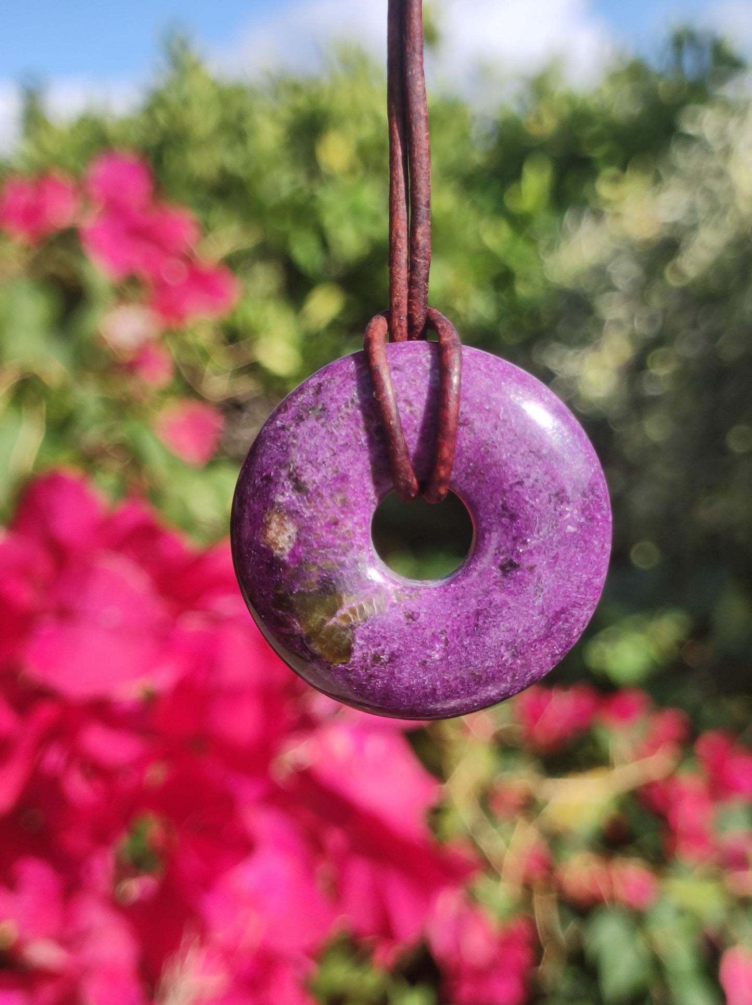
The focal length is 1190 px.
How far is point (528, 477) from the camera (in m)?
0.127
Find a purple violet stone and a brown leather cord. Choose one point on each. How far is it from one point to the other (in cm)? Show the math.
Purple violet stone: pixel (386, 607), depth ≈ 12.6 cm
Brown leather cord: pixel (445, 404), depth ≈ 12.3 cm
Offset in the image plane ≈ 2.2 cm
Depth offset = 12.6 − 12.3 = 0.3 cm
Straight-line distance = √(offset in the image plane² + depth offset²) = √(2.2² + 0.3²) = 2.2 cm
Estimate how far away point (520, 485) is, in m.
0.127
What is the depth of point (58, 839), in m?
0.186
